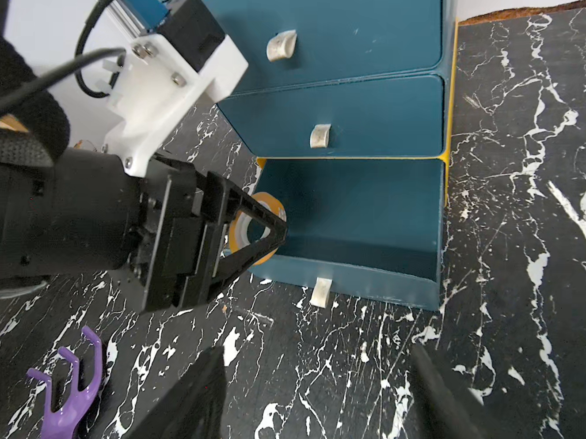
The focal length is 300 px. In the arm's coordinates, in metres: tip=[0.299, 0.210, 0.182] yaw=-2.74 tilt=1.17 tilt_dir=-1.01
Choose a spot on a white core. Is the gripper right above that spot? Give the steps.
White core: at (242, 229)
Where the gripper would land: (398, 412)
Gap right in the picture ≈ -0.082 m
Gap up in the picture ≈ 0.097 m
Picture right, in the arm's axes = (cos(yaw), sin(yaw)) = (cos(-2.74), sin(-2.74)) = (-0.920, -0.391)
Picture up, in the arm's axes = (-sin(yaw), cos(yaw)) = (0.391, -0.920)
Move = gap right × picture right + gap up × picture up = -0.082 × (-0.920, -0.391) + 0.097 × (0.391, -0.920) = (0.113, -0.057) m
Goal = tip + move = (0.299, 0.210) + (0.113, -0.057) = (0.412, 0.153) m
Distance to move = √(0.113² + (-0.057)²) = 0.127 m
Lined up (within 0.02 m)? 0.127 ≥ 0.02, so no
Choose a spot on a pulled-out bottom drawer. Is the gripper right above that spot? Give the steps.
Pulled-out bottom drawer: at (358, 208)
Where the gripper would land: (398, 412)
Gap right in the picture ≈ -0.016 m
Gap up in the picture ≈ 0.171 m
Picture right, in the arm's axes = (cos(yaw), sin(yaw)) = (cos(-2.74), sin(-2.74)) = (-0.920, -0.391)
Picture up, in the arm's axes = (-sin(yaw), cos(yaw)) = (0.391, -0.920)
Move = gap right × picture right + gap up × picture up = -0.016 × (-0.920, -0.391) + 0.171 × (0.391, -0.920) = (0.082, -0.151) m
Goal = tip + move = (0.299, 0.210) + (0.082, -0.151) = (0.381, 0.059) m
Distance to move = √(0.082² + (-0.151)²) = 0.172 m
Lined up (within 0.02 m)? 0.172 ≥ 0.02, so no
